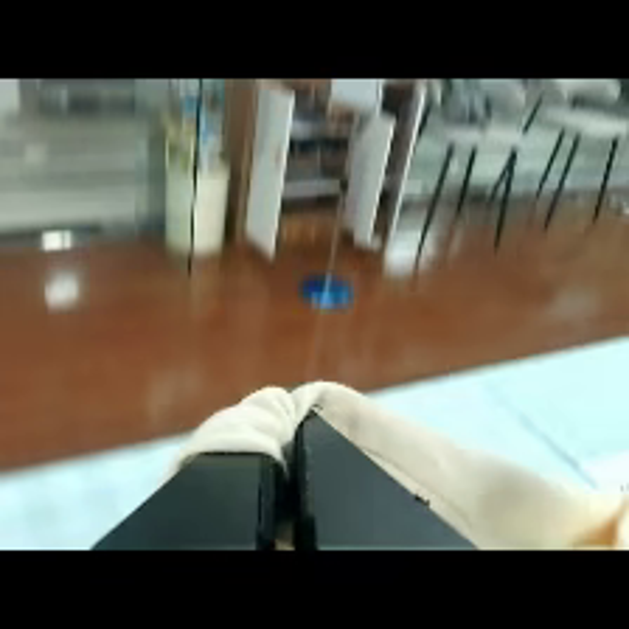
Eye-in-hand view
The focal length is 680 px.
Operator: how much behind the surface at 141,495 is the surface at 436,164
a. 1.926 meters b. 3.159 meters c. 1.175 meters
Robot: a.
Operator: Who's closer to the camera, the surface at 422,419 or the surface at 21,487?
a. the surface at 21,487 b. the surface at 422,419
Robot: a.
Operator: Find the real distance, not the image one, between the surface at 21,487 and the surface at 178,192.
a. 6.302 meters b. 1.737 meters c. 3.309 meters
Robot: b.
Operator: dist the surface at 141,495 to the surface at 37,478?
a. 0.099 meters b. 0.142 meters
Robot: b.
Operator: What's the z-distance of the surface at 37,478 from the camera?
a. 0.581 meters b. 1.425 meters c. 0.910 meters d. 2.231 meters
Robot: c.
